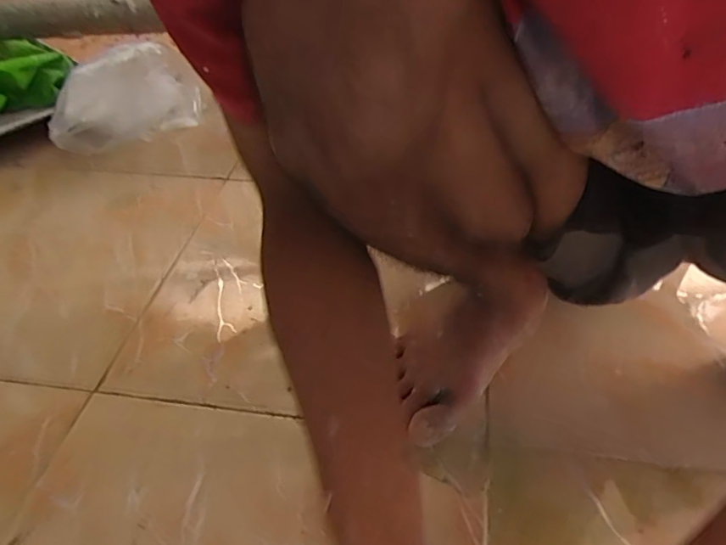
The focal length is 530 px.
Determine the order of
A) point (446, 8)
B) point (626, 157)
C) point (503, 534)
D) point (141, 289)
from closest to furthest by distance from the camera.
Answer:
point (446, 8) < point (626, 157) < point (503, 534) < point (141, 289)

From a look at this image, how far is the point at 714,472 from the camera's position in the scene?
0.47m

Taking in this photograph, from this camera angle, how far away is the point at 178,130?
0.92 m

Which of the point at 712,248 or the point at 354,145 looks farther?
the point at 712,248

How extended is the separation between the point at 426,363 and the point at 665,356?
10.11 inches

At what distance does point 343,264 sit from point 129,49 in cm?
69.6

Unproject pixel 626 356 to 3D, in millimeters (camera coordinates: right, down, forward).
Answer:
(279, 89, 564)

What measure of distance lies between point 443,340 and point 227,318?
255mm

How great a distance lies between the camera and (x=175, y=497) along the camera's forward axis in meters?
0.47

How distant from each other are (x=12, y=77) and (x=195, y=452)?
30.18 inches

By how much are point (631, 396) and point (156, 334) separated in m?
0.51

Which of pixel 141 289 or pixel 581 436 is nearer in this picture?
pixel 581 436

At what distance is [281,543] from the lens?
0.44 metres

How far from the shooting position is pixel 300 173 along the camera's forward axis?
264 mm

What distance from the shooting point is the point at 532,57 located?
257 mm

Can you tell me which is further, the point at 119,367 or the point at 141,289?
the point at 141,289

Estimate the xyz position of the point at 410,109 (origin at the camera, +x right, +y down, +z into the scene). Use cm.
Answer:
(2.0, -6.7, 22.0)

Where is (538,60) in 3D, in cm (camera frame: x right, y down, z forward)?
(8.5, -10.3, 25.9)

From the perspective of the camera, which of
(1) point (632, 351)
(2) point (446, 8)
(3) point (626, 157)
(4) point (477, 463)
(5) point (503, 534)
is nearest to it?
(2) point (446, 8)

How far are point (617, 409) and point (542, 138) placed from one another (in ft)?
1.08

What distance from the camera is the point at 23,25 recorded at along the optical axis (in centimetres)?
87.8

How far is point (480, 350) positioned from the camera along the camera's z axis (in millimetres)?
523

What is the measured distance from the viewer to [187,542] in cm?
44.0
